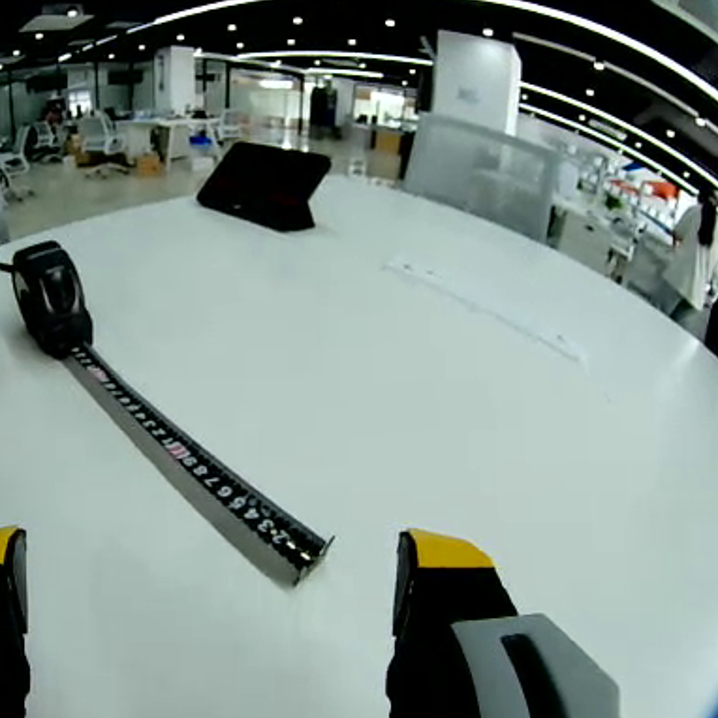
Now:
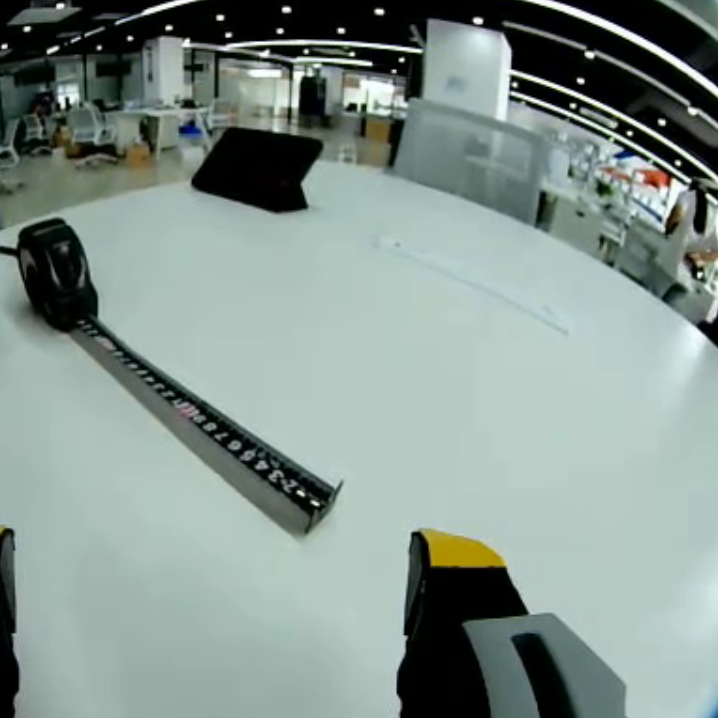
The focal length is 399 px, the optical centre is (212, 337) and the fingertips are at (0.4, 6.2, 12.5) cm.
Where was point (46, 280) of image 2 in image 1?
[39, 307]
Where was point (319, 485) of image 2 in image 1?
[310, 537]
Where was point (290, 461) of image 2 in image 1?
[281, 511]
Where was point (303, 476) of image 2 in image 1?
[294, 527]
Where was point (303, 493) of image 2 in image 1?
[293, 545]
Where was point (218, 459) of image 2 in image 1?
[208, 506]
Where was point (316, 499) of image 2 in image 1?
[306, 552]
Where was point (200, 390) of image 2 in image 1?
[189, 429]
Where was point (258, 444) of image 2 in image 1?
[249, 491]
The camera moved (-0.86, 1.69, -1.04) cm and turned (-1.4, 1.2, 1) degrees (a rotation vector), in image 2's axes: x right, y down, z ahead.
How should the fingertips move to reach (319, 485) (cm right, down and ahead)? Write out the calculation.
Same point in image 1: (310, 537)
Lens distortion: too large to triangulate
Estimated depth ≈ 18.4 cm
Right of the camera ≈ 5.3 cm
Down from the camera ≈ 7.4 cm
Offset = (right, down, depth) - fingertips = (5.3, 7.4, 18.4) - (0.4, 6.2, 12.5) = (4.9, 1.2, 5.9) cm
Would the fingertips close on that exact spot? no
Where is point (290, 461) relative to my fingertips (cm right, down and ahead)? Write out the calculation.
Same point in image 1: (281, 511)
Lens distortion: too large to triangulate
Estimated depth ≈ 19.9 cm
Right of the camera ≈ 4.1 cm
Down from the camera ≈ 6.5 cm
Offset = (right, down, depth) - fingertips = (4.1, 6.5, 19.9) - (0.4, 6.2, 12.5) = (3.7, 0.3, 7.4) cm
Would the fingertips close on that exact spot? no
